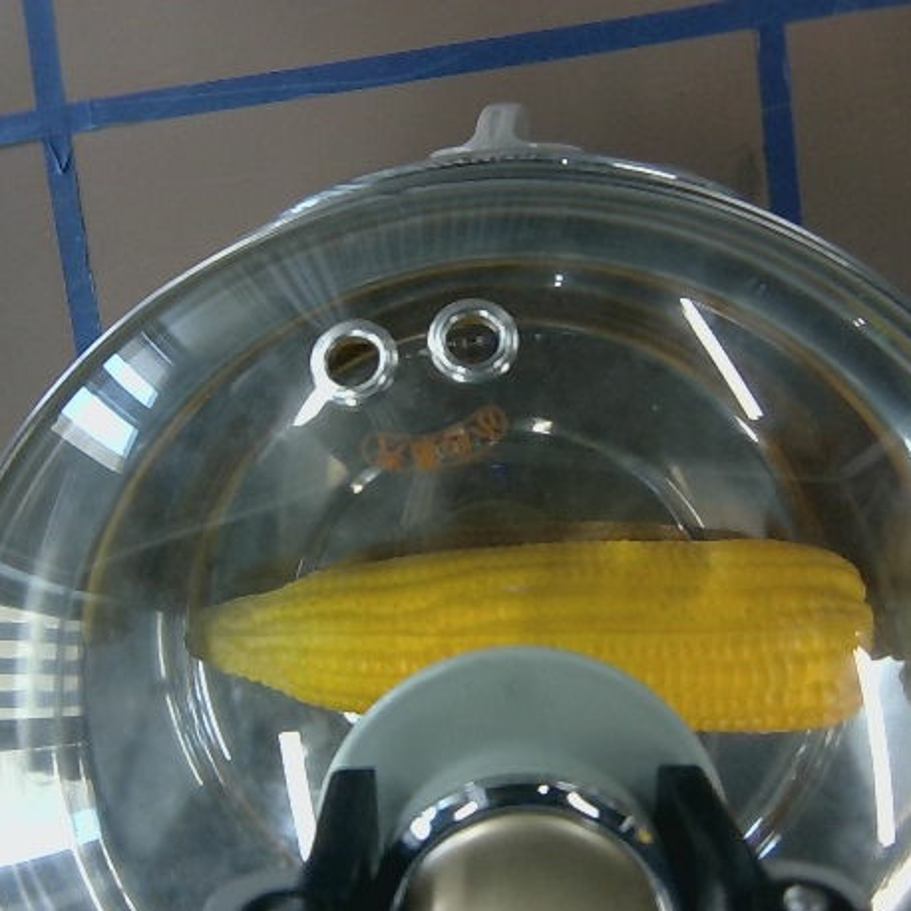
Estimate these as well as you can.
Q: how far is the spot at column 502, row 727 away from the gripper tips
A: Distance is 0.9in.
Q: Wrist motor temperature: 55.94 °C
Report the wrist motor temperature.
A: The wrist motor temperature is 55.94 °C.
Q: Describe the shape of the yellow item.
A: It is long and roughly cylindrical, tapering toward its left end.
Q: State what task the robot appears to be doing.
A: The gripper seems to be handling the clear lid of a pot that has food inside.
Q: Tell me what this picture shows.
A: A close view from above shows an ear of yellow corn beneath a clear glass lid, with dark gripper fingers at the bottom edge and blue tape lines on a brown surface behind.
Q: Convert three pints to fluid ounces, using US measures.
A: 48 US fluid ounces
